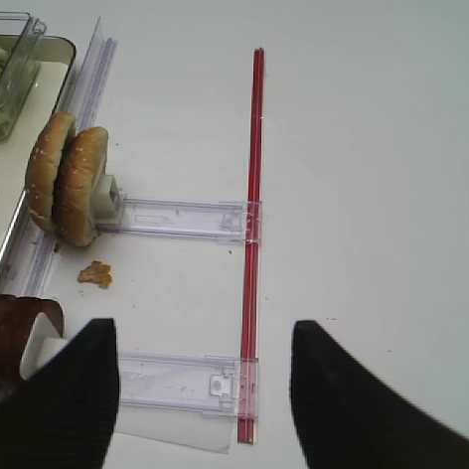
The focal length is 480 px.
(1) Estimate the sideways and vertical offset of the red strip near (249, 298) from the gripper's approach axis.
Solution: right 3.1 cm / down 9.5 cm
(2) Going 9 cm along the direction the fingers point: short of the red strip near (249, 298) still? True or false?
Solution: true
